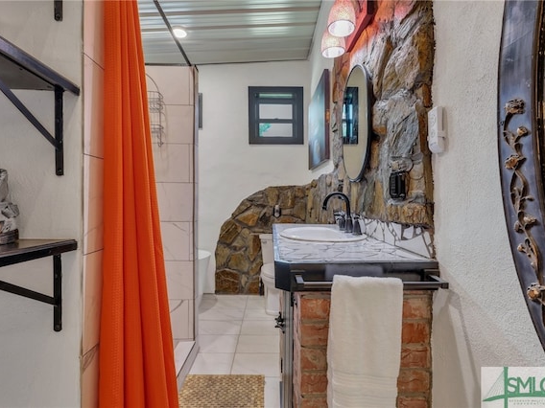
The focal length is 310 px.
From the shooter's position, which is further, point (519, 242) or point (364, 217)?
point (364, 217)

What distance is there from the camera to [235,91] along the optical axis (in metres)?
3.74

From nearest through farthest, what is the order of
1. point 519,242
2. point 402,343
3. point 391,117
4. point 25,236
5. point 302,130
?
point 519,242, point 25,236, point 402,343, point 391,117, point 302,130

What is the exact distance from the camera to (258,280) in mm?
3563

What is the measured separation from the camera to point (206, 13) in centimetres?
278

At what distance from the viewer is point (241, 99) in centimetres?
374

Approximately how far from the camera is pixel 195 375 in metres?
1.96

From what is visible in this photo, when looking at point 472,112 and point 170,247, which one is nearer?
point 472,112

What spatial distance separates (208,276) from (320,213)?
5.14 ft

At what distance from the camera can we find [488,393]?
0.77 m

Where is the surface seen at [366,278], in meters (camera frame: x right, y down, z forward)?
(0.28, 0.22, 0.91)

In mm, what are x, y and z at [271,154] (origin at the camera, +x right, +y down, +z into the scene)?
(-16, -605, 3736)

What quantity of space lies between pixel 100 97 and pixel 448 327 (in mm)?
1240

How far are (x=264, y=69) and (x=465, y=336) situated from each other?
359cm

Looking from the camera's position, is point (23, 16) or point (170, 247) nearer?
point (23, 16)

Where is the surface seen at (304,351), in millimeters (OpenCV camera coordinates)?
(103, 475, 981)

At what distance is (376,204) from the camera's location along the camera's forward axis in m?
1.53

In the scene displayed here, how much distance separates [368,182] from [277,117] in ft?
7.83

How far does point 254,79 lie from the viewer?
3.75m

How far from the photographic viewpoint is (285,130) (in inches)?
150

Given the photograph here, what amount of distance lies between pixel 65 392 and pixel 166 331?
0.29 m

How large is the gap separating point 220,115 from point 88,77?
118 inches

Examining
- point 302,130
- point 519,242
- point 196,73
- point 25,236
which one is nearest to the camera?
point 519,242
